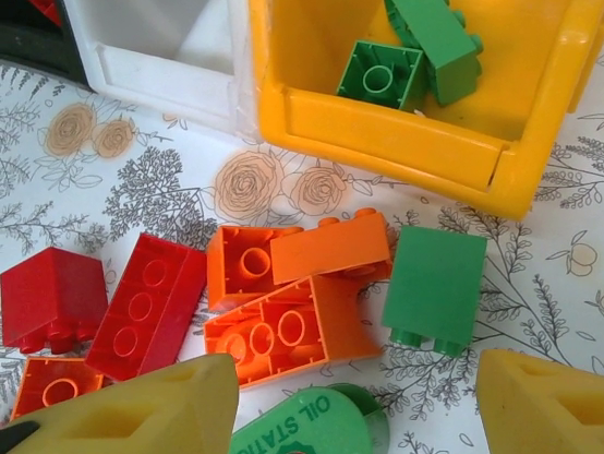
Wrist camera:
Give the straight-line distance between the white bin seen at (143, 69) and the tool tip. No need to be exact.
20 centimeters.
How far should you strafe to line up with the green block seen at (436, 287)? No need to be exact.
Right 3 centimeters.
What horizontal-and-vertical displacement aligns the gripper with the yellow bin seen at (360, 144)? No need to be exact.
Right 0 centimeters, up 2 centimeters.
Question for the scene: gripper goes 14 centimeters ahead in its facing direction — is the green block seen at (436, 287) still beyond it? True or false?
False.
What is the remaining forward travel for the fingers to reach the yellow bin seen at (360, 144)? No need to be exact.
10 centimeters.
